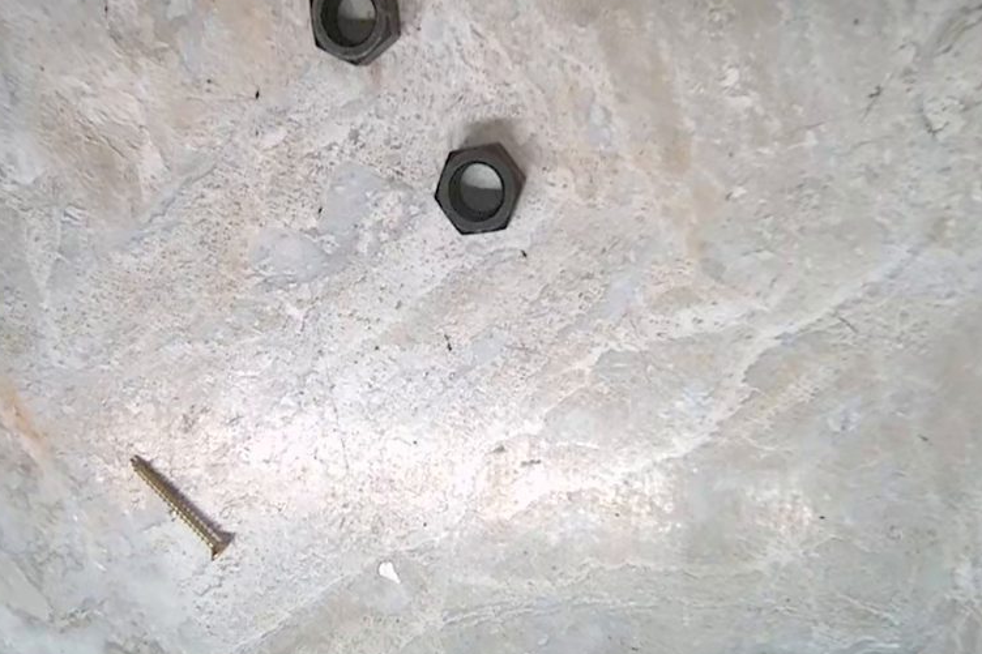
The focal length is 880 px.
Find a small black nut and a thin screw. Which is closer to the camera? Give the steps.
Small black nut: pixel (349, 3), depth ≈ 23.0 cm
Thin screw: pixel (140, 465), depth ≈ 27.9 cm
Compare the depths: 23.0 < 27.9
Closer: small black nut
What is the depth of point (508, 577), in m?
0.26
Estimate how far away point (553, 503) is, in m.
0.25
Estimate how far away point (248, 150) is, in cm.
24.9
